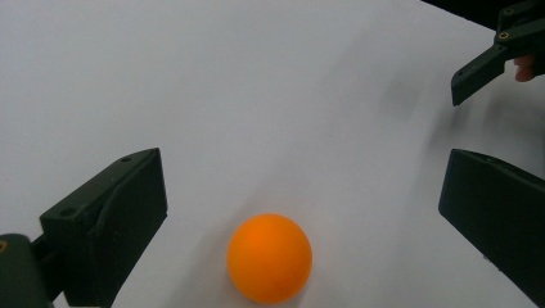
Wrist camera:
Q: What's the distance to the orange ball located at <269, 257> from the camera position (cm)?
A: The camera is 11.8 centimeters from the orange ball located at <269, 257>.
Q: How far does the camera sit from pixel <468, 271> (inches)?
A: Roughly 6.5 inches from the viewpoint.
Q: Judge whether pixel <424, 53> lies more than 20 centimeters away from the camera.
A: yes
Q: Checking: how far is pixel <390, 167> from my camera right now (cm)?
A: The depth is 20.0 centimeters.
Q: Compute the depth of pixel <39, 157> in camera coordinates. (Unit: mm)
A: The depth is 164 millimeters.
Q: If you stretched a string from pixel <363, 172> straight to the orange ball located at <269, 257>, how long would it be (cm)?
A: About 10.4 centimeters.
